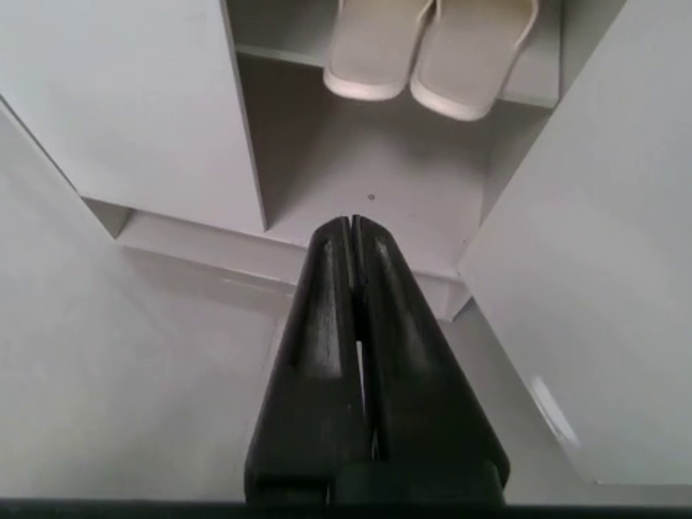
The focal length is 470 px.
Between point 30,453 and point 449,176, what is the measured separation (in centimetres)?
78.6

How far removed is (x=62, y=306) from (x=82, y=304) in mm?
36

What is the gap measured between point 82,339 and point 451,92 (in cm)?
68.9

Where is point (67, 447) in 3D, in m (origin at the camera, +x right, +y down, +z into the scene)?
(-0.442, 0.298, 0.715)

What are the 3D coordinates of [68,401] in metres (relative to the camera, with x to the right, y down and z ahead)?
(-0.454, 0.232, 0.739)

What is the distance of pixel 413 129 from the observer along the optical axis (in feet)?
2.53

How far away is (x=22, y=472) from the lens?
2.299 ft

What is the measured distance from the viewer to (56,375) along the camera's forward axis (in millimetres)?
750

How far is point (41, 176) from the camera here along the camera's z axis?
907mm

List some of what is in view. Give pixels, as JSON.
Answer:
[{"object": "cream slippers", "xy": [427, 42]}, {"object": "open door", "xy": [666, 260]}]

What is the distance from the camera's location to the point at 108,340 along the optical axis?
2.497 feet

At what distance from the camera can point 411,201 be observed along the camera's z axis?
72.3cm

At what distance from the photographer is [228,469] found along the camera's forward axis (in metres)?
0.71

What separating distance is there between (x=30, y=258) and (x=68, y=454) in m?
0.36

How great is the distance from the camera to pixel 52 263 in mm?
821
